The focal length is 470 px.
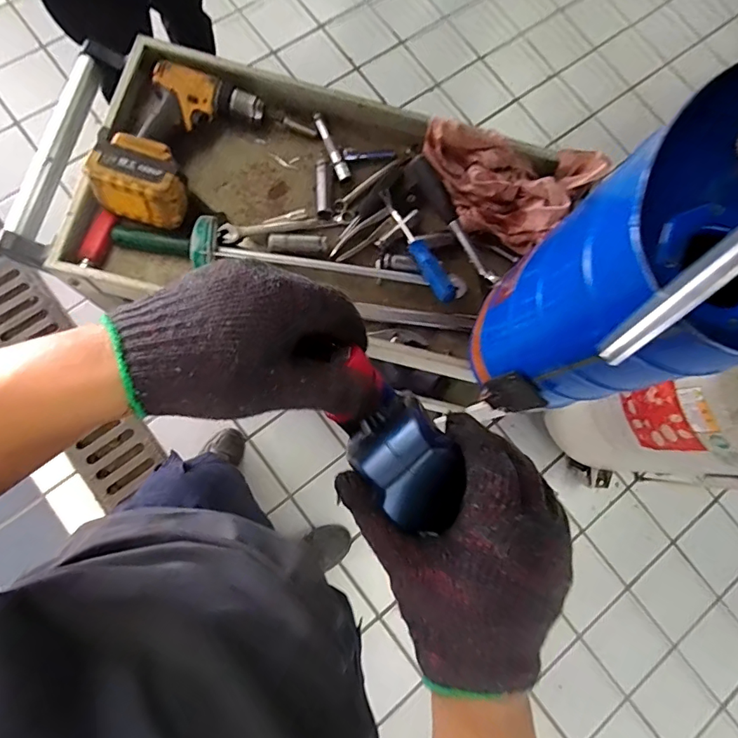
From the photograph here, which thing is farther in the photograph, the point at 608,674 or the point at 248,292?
the point at 608,674

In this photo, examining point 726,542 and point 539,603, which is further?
point 726,542

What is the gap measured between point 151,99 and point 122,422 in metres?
0.926

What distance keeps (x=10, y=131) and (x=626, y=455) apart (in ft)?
6.991

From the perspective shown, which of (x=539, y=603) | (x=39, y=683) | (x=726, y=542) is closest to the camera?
(x=39, y=683)

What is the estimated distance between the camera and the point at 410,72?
1.707 metres

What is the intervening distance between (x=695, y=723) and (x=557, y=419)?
94.5cm

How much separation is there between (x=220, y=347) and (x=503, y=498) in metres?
0.163

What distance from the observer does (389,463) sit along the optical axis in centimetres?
25.6

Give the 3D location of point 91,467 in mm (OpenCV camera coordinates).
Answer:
(-773, 273, 1302)

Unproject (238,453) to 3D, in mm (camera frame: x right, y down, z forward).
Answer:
(-374, 241, 1340)

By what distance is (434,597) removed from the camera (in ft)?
0.814

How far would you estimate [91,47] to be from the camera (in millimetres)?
673

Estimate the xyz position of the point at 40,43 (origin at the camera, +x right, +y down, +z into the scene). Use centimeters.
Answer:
(-110.5, -109.7, 157.4)

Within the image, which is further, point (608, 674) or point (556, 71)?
point (556, 71)

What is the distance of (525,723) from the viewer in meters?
0.263

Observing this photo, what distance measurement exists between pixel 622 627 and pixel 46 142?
1.712m

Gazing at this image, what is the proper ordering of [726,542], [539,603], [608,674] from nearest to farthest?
1. [539,603]
2. [608,674]
3. [726,542]

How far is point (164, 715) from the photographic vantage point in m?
0.227

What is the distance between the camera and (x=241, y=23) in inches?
64.40

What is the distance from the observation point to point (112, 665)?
23.3cm

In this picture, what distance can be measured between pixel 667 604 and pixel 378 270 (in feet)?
4.688

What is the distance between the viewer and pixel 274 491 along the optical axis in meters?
1.330
